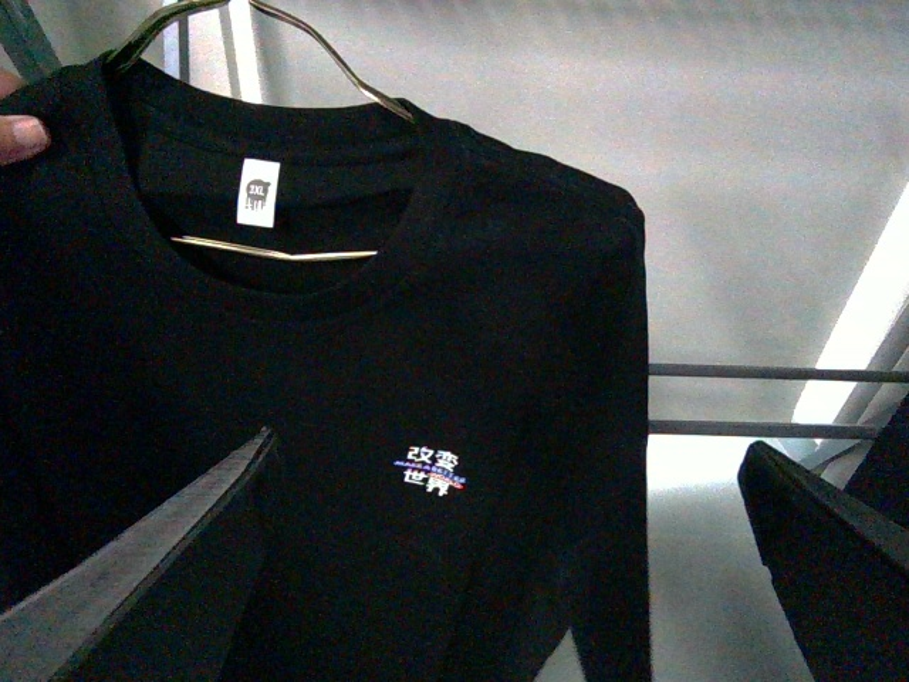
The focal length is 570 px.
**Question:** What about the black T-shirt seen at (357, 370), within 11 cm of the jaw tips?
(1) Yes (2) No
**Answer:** 2

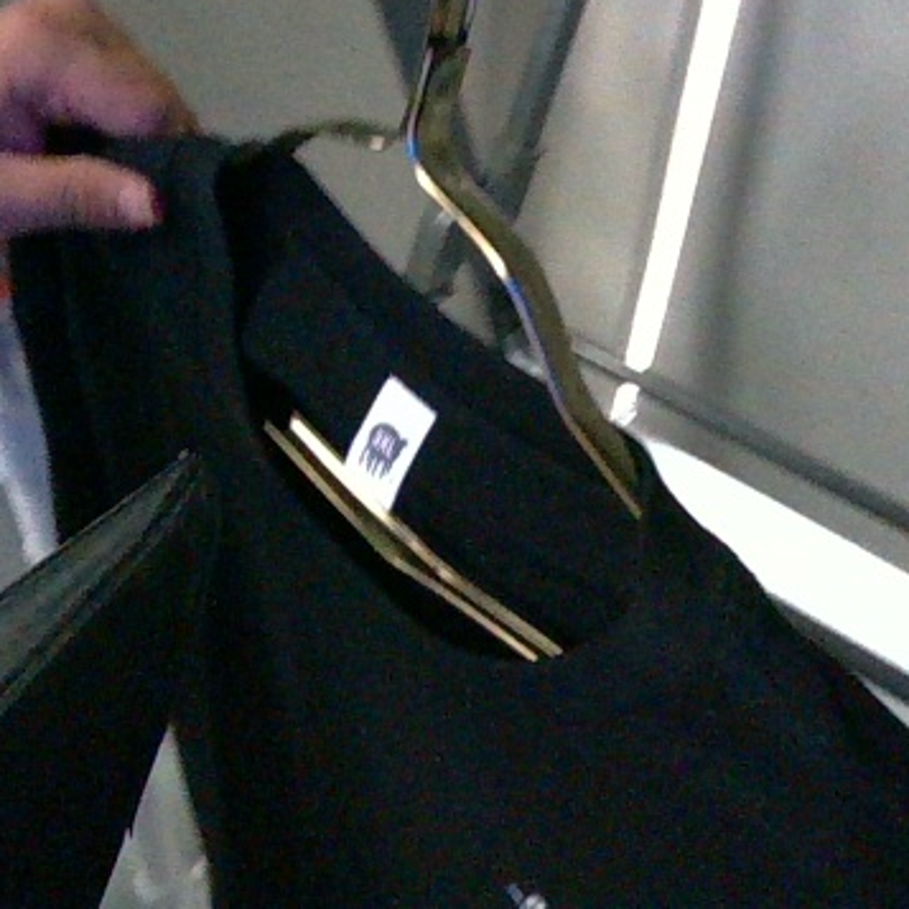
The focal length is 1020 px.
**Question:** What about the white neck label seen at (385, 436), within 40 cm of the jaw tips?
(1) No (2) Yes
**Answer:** 2

